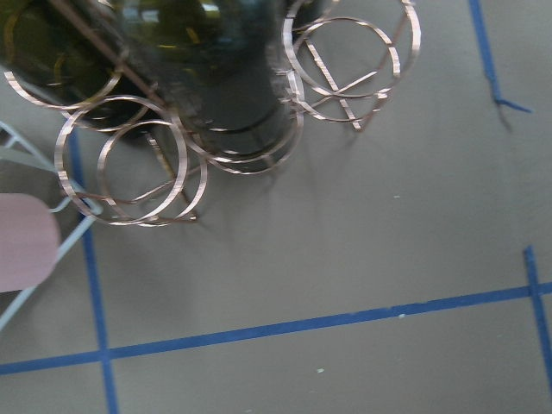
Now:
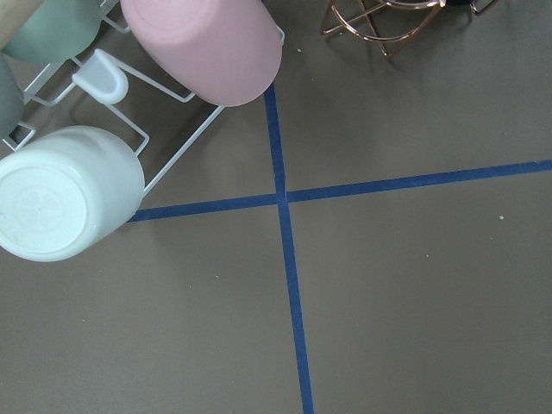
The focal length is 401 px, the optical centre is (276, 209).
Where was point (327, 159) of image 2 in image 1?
[145, 316]
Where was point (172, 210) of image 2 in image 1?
[3, 369]
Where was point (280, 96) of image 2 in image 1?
[101, 258]
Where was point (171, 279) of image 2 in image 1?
out of view
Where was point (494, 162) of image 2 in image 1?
[308, 314]
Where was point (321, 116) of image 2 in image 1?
[138, 276]
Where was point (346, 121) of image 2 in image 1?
[162, 280]
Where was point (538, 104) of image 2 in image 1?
[348, 256]
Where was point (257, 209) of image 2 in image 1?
[81, 366]
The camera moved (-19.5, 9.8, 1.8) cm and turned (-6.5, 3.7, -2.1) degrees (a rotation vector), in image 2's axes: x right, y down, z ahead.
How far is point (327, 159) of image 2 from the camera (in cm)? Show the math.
Same point in image 1: (145, 316)
Lens distortion: small
Corrected for the turn = (145, 316) rotated by (6.5, -3.7, 2.1) degrees = (116, 265)
Shift in x = 116 - 327 = -211 px
Pixels from centre = 116 - 276 = -160 px
Depth = (focal length · move right - pixels from centre · move ahead) / shift = (401 · (-19.5) - (-160) · 1.8) / (-211) = (-7819.5 - (-288)) / (-211) = -7531.5 / (-211) = 35.7 cm
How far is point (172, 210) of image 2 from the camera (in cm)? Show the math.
Same point in image 1: (3, 369)
Lens distortion: small
Corrected for the turn = (3, 369) rotated by (6.5, -3.7, 2.1) degrees = (-30, 314)
Shift in x = -30 - 172 = -202 px
Pixels from centre = -30 - 276 = -306 px
Depth = (focal length · move right - pixels from centre · move ahead) / shift = (401 · (-19.5) - (-306) · 1.8) / (-202) = (-7819.5 - (-550.8)) / (-202) = -7268.7 / (-202) = 36.0 cm
